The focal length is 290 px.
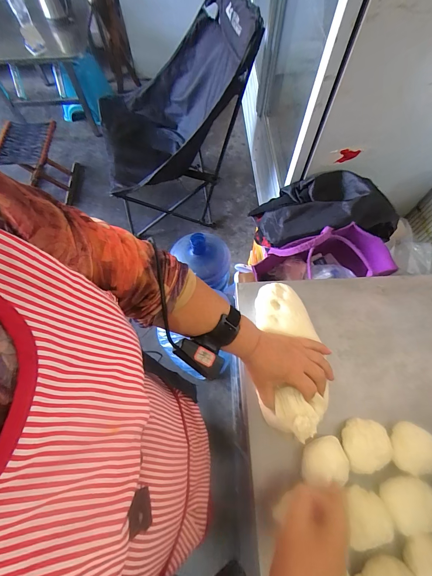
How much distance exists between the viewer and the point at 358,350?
1.675 ft

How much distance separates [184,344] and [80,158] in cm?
181.4

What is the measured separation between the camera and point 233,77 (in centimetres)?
94.0

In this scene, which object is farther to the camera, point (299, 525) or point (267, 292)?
point (267, 292)

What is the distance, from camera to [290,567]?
289 mm

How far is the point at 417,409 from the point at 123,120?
1563mm

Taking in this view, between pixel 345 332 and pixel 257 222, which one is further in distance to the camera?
pixel 257 222

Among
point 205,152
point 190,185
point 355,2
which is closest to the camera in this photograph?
point 355,2

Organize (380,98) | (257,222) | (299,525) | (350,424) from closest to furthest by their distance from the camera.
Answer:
(299,525) < (350,424) < (380,98) < (257,222)

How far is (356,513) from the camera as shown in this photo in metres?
0.387

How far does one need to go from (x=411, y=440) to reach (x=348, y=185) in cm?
75.5

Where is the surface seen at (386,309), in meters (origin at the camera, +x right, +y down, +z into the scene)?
(0.318, 0.040, 0.539)

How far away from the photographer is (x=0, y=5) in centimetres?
141.2

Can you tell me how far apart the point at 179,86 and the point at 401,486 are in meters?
1.488

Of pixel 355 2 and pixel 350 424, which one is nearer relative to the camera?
pixel 350 424

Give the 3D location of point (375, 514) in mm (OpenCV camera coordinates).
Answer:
(212, 301, 383)

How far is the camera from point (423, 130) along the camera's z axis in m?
0.851

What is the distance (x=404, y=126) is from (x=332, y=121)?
21.1 centimetres

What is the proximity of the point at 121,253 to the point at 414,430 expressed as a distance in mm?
479

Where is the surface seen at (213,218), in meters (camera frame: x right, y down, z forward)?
(-0.016, -0.394, 1.622)

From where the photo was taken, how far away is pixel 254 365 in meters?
0.415

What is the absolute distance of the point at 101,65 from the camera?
73.67 inches

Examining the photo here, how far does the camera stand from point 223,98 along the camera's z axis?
1010 millimetres
